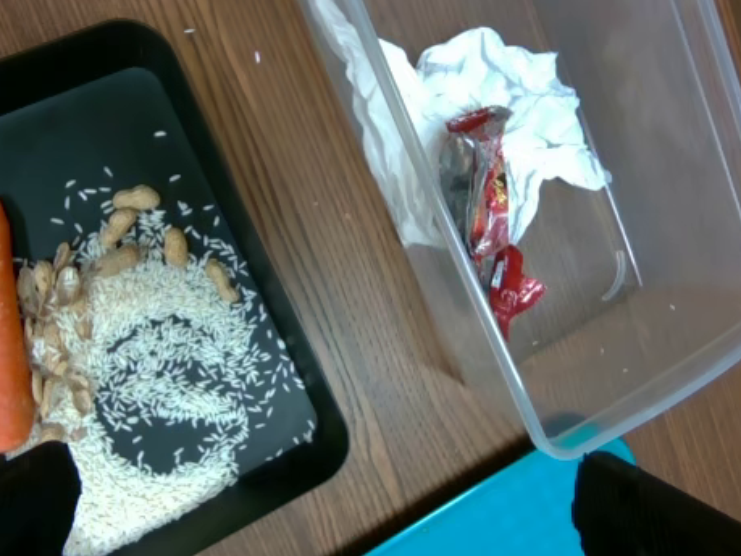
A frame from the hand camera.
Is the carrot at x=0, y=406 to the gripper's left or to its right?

Left.

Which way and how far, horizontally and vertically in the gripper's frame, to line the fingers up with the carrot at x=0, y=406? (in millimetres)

169mm to the left, then 101mm down.

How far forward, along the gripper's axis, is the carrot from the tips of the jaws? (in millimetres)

Approx. 142mm.

